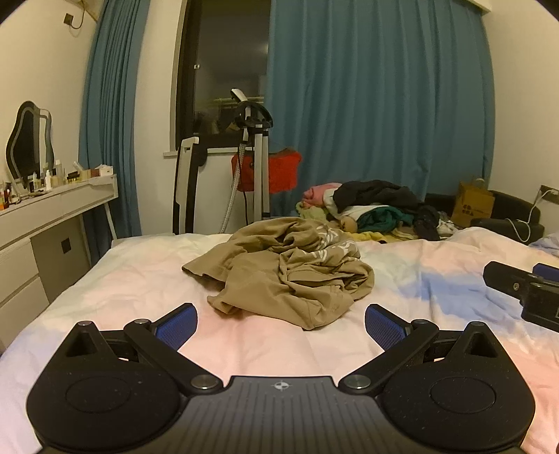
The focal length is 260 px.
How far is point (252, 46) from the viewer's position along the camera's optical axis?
1.424 m

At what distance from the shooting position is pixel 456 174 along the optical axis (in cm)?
154.4

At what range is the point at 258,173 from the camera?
41.16 inches

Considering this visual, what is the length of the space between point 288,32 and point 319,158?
86.3 centimetres

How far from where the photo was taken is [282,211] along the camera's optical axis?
1.542 metres

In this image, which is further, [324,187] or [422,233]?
[324,187]

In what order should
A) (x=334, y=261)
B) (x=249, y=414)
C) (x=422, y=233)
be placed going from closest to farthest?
(x=249, y=414) → (x=334, y=261) → (x=422, y=233)

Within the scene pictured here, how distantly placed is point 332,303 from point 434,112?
5.543 ft

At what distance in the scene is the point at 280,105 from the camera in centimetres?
138.2

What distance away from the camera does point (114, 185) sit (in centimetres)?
139.3

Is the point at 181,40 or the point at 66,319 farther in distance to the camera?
the point at 181,40

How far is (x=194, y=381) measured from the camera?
0.195ft

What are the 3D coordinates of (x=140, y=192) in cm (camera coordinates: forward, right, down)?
(161.9, -100.8, -36.4)

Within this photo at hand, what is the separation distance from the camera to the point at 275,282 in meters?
0.382

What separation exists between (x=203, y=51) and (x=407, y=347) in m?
2.065

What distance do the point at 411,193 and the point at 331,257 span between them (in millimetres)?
1001

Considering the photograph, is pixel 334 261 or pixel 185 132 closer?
pixel 334 261

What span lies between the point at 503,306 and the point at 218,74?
1.951 meters

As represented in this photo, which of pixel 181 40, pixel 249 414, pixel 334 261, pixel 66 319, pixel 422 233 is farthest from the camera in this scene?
pixel 181 40

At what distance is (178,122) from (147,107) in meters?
0.263

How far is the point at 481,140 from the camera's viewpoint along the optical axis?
56.82 inches

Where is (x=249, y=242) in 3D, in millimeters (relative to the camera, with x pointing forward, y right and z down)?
(460, -61, -3)

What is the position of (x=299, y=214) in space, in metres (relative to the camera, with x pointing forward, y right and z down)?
(1.432, 0.089, -0.162)
